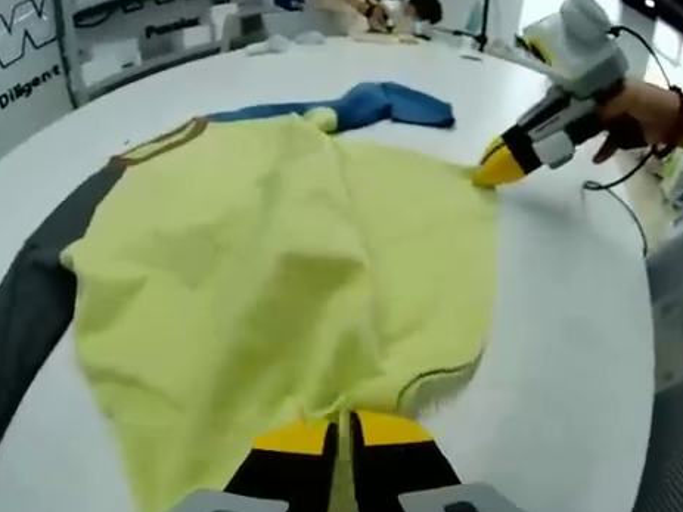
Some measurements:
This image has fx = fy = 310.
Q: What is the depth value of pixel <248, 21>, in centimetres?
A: 139.6 centimetres.
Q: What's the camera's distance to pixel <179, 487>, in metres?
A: 0.089 metres.
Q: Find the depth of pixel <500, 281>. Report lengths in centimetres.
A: 18.1 centimetres.
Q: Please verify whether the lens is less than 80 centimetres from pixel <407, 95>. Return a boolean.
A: True
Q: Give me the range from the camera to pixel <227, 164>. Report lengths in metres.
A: 0.263 metres.
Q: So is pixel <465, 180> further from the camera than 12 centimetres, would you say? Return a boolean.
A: True
